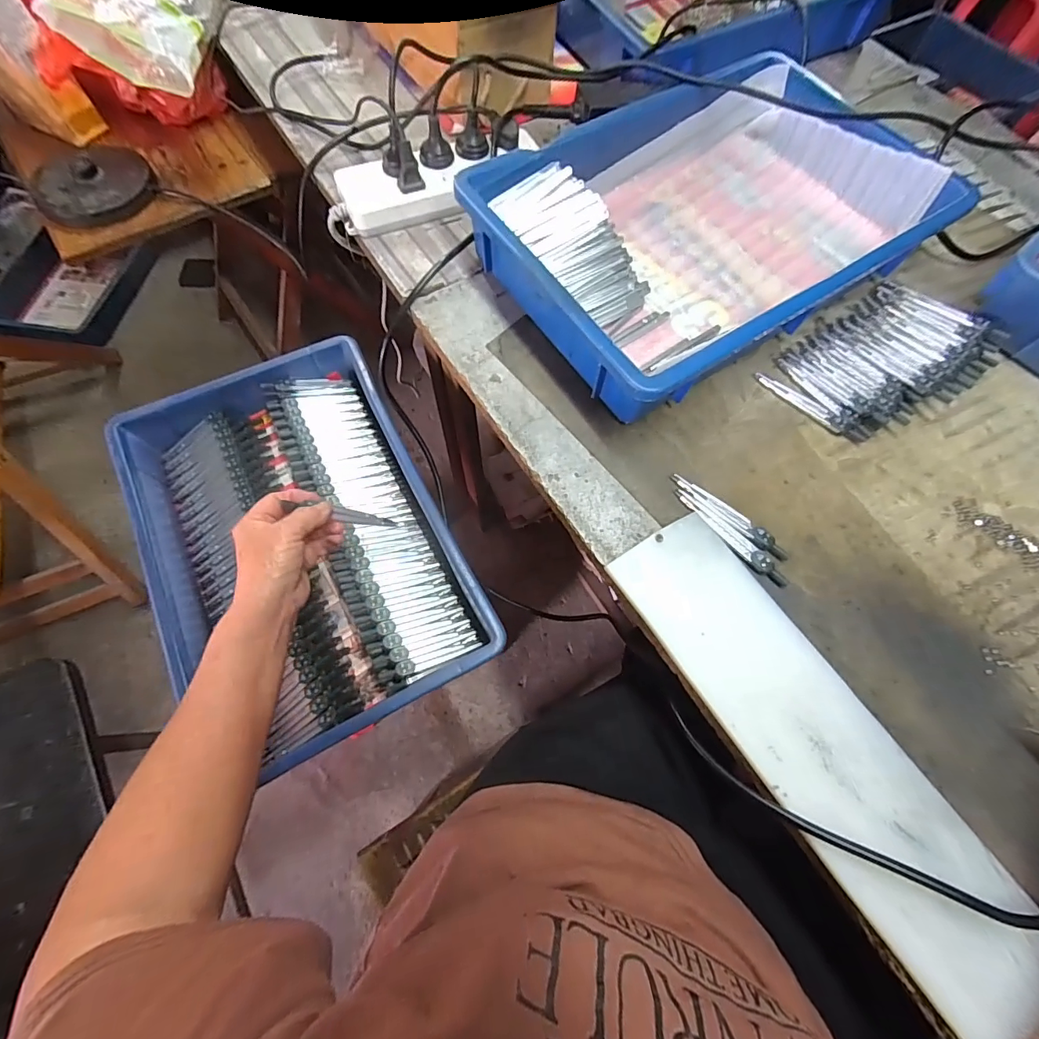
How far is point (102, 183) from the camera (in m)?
0.61
